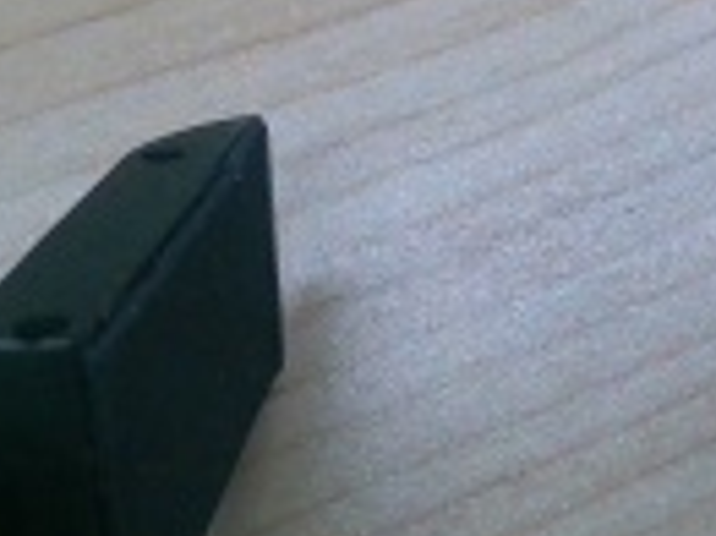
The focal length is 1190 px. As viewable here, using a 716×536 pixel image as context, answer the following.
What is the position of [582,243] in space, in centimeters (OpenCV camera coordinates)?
(2.2, -0.2, 11.7)

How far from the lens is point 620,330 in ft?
0.37

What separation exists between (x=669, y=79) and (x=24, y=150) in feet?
0.22

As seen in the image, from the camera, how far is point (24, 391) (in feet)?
0.22

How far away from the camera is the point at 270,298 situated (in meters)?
0.10

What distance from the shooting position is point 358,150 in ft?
0.41

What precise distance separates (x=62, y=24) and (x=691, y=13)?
69 millimetres

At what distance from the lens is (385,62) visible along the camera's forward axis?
4.98 inches

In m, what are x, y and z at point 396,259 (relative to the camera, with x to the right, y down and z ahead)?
(0.004, -0.001, 0.119)

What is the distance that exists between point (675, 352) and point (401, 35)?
0.147 ft

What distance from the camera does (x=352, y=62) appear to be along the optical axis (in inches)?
5.01

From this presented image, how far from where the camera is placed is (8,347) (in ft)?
0.22

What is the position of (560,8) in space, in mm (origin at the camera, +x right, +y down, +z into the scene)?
(22, -28, 126)

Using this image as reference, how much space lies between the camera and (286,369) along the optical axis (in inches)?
4.61

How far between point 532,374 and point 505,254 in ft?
0.04

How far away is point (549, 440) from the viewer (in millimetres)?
110
